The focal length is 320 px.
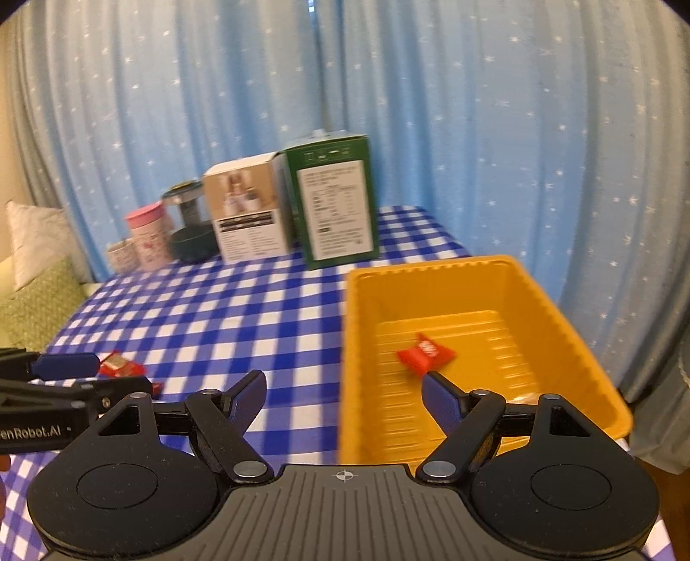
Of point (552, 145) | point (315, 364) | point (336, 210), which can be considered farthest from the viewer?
point (552, 145)

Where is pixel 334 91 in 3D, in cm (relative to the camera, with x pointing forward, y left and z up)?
(65.2, 2.1, 48.8)

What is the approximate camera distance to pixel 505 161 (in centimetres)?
66.3

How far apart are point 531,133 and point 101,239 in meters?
1.54

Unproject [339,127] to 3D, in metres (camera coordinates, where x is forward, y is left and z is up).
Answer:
(0.705, 0.008, 0.411)

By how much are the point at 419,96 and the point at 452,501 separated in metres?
0.80

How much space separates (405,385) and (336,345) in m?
0.10

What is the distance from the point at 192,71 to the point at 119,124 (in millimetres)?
339

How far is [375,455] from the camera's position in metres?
0.22

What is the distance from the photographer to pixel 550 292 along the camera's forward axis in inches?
34.31

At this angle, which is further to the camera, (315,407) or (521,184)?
(521,184)

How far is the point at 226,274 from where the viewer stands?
56.4 centimetres

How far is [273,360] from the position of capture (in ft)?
1.20

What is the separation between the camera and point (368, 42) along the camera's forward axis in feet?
1.77

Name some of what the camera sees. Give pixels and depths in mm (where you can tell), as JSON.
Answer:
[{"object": "red snack packet", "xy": [425, 355], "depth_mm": 299}, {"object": "sofa cushion", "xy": [35, 298]}, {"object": "yellow tray", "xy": [358, 324], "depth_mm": 311}]

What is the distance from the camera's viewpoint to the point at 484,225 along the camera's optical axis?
2.552ft

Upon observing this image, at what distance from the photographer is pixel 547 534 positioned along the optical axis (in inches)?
1.34

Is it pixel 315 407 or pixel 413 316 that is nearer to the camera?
pixel 315 407
